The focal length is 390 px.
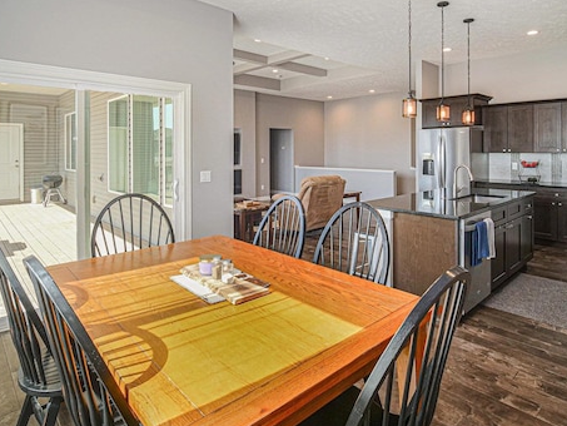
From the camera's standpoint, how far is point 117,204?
3.76m

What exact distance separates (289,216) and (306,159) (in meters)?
7.96

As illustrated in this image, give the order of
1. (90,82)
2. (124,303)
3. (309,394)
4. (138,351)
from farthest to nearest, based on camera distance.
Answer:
(90,82) → (124,303) → (138,351) → (309,394)

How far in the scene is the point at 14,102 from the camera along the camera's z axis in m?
3.17

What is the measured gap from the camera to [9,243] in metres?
3.35

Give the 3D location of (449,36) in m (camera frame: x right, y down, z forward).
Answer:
(2.24, -2.36, 4.92)

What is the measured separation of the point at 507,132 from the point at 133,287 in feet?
19.8

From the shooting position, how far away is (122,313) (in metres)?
1.56

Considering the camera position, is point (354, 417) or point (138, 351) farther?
point (138, 351)

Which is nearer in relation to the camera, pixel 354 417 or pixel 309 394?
pixel 354 417

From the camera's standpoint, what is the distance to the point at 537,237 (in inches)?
217

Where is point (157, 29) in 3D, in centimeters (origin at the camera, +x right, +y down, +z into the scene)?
(-113, -168, 361)

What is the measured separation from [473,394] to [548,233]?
430cm

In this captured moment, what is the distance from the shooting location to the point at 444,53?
228 inches

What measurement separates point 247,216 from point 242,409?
4760 millimetres

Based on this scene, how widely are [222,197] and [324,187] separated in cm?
210

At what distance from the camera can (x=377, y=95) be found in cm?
944

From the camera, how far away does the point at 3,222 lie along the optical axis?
3.29 m

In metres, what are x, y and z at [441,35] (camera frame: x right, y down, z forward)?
(2.08, -2.33, 4.84)

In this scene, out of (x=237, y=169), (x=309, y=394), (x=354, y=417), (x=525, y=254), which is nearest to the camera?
(x=354, y=417)

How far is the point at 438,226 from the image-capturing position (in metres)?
3.13

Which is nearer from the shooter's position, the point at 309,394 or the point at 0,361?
the point at 309,394

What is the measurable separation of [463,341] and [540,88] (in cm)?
470
